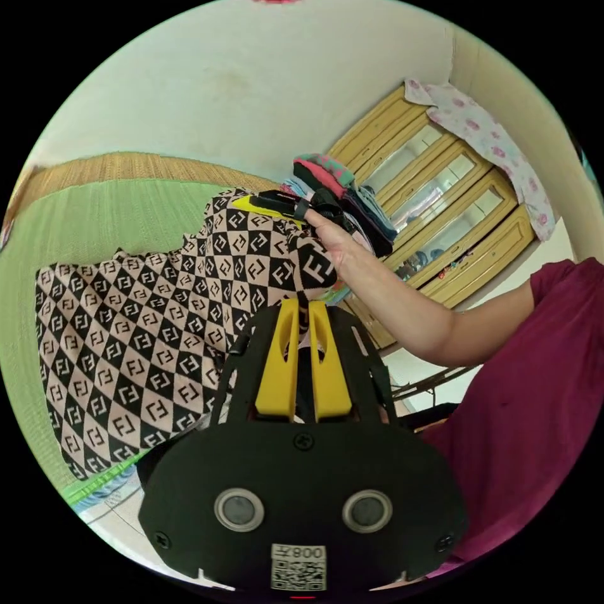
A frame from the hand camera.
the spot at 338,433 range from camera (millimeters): 48
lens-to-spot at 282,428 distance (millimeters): 50
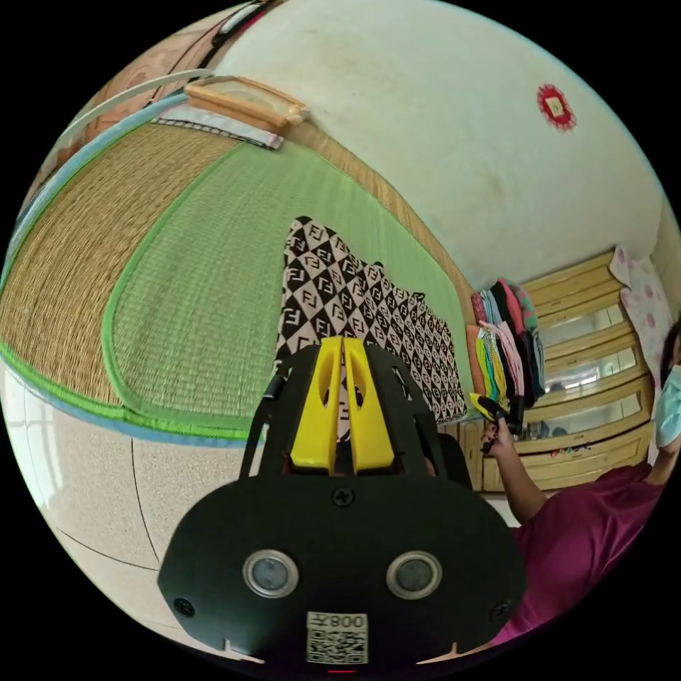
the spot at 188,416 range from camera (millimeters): 181
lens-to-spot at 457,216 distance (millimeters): 1010
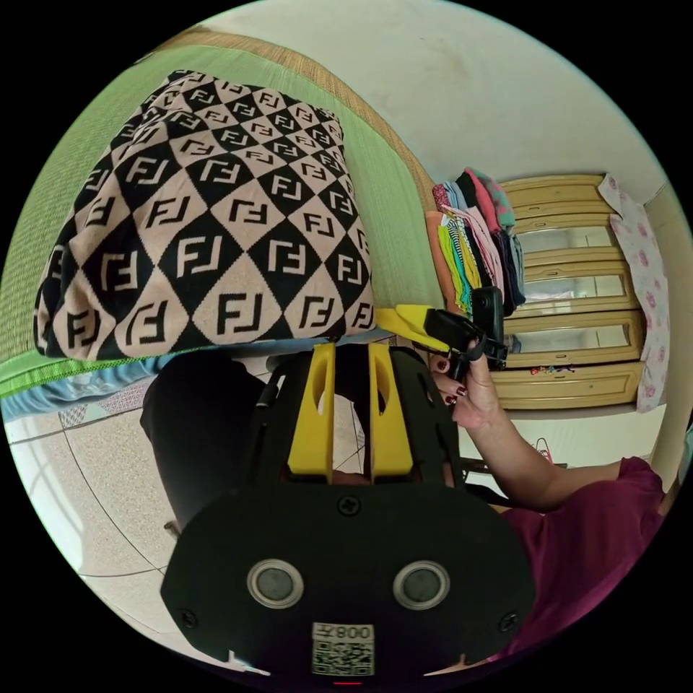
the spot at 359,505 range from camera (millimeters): 47
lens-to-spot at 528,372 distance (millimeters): 1300
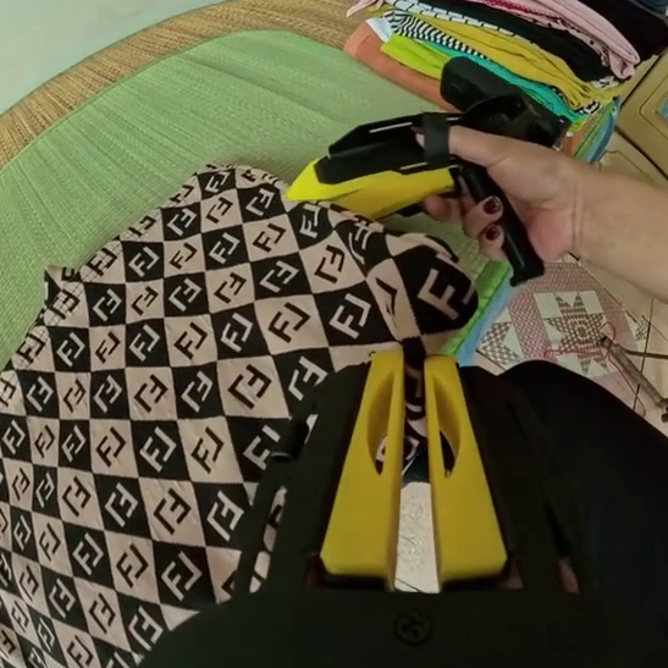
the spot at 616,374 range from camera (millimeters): 902
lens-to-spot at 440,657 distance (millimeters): 36
